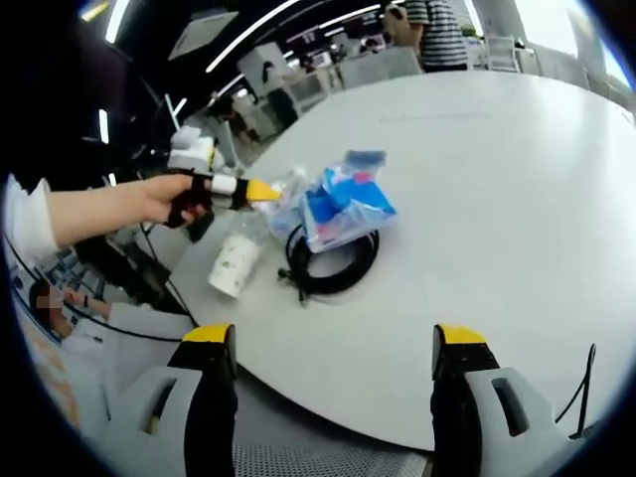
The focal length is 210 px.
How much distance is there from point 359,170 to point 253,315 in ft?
0.902

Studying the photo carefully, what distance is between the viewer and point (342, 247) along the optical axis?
260 millimetres

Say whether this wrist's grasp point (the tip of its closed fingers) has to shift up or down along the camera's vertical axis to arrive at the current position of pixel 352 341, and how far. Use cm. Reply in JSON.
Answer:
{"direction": "down", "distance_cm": 4.9}

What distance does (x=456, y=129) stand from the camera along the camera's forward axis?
0.328m

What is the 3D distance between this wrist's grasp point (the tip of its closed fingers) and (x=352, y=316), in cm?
7.6

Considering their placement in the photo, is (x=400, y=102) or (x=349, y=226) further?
(x=400, y=102)

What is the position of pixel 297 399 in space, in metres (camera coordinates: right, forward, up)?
(-0.032, 0.155, -0.165)

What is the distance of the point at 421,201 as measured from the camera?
25.5 centimetres

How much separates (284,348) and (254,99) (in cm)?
496.6

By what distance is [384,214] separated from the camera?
0.210 metres

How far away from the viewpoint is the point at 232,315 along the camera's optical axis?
26.4 cm

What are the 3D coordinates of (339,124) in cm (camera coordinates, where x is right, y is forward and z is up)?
(2.7, 57.7, 32.0)

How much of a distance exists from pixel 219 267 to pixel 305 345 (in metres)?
0.157

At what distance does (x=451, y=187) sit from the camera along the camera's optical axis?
24.7 cm

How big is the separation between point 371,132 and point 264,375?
1.646 feet

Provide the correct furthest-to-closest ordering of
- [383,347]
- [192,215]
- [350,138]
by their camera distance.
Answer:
[350,138] → [192,215] → [383,347]

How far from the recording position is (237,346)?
22.5cm

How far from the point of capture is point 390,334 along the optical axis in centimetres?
16.9

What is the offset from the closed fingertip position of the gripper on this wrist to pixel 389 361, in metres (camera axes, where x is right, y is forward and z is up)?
(0.040, 0.025, -0.058)

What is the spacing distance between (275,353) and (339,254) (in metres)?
0.140

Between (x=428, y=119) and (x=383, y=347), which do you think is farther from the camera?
(x=428, y=119)

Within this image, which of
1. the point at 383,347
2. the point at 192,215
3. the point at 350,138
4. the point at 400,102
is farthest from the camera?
the point at 400,102

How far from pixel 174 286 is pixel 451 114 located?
77.6cm

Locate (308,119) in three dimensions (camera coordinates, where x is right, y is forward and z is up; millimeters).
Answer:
(-89, 780, 460)

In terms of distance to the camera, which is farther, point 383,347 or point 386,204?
point 386,204

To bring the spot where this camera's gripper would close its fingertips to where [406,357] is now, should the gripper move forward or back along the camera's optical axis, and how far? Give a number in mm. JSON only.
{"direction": "forward", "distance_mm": 21}

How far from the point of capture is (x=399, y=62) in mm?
800
